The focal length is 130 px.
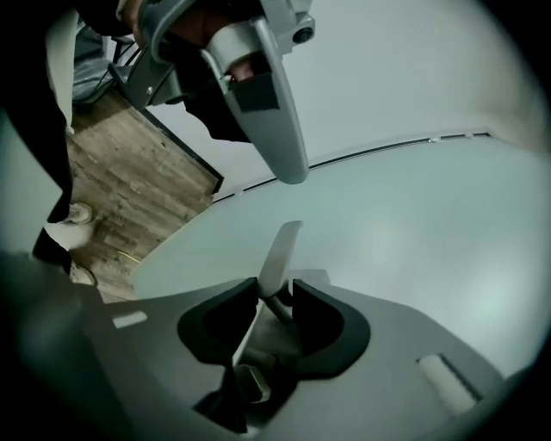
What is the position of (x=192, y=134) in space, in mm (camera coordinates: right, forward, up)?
(-602, 738, 600)

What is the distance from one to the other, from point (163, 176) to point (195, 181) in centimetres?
25.3

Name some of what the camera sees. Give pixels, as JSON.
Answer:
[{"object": "silver handle", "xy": [280, 251]}]

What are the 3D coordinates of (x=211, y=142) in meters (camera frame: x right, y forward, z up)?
(-0.466, 0.795, 0.544)

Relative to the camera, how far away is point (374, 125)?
0.481m

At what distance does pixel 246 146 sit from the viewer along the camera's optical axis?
0.799 m

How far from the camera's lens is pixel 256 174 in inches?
38.43

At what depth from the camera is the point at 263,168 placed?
3.012 feet

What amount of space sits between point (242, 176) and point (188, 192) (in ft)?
1.458

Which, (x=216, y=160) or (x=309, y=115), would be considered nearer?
(x=309, y=115)

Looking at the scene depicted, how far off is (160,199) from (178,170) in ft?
0.803

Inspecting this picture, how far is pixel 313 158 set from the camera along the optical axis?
696 millimetres

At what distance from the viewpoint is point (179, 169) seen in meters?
0.785

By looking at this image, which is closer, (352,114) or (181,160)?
(352,114)

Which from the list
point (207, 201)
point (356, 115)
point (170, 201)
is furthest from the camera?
point (207, 201)

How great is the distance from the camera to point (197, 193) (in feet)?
3.031

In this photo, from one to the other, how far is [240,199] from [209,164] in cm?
49.0

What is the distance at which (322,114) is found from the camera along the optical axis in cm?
52.7
